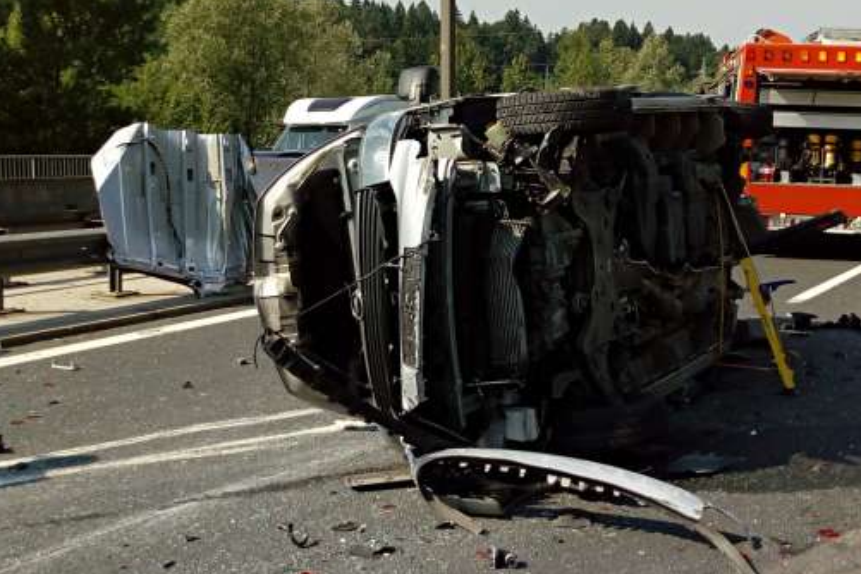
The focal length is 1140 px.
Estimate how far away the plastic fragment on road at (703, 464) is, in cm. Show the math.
Endpoints: (666, 465), (739, 462)
Physical span ~ 32.3 cm
Span in pixels = sqrt((739 - 666)**2 + (465 - 462)**2) = 73 px
Distance from the camera = focal length * physical span / span in pixels = 1140 * 32.3 / 73 = 504.4 cm
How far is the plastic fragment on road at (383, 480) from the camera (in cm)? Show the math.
Endpoints: (345, 484), (412, 478)
Physical span ~ 28.0 cm
Span in pixels = sqrt((412 - 345)**2 + (484 - 478)**2) = 67 px
Distance from the camera = focal length * physical span / span in pixels = 1140 * 28.0 / 67 = 476.4 cm
